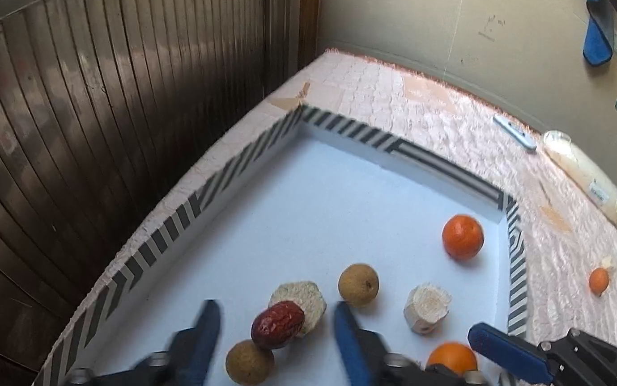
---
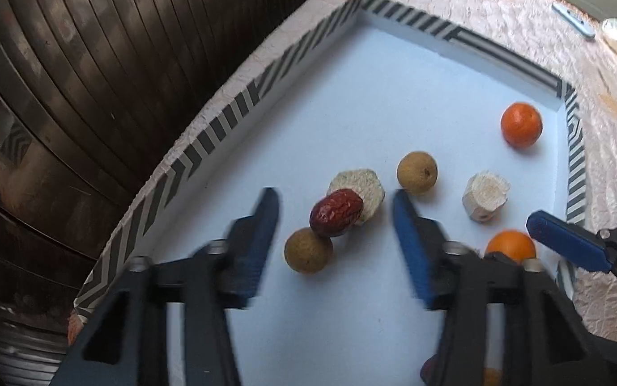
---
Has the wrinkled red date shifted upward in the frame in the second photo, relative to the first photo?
Yes
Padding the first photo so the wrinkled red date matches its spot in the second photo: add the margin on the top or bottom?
Bottom
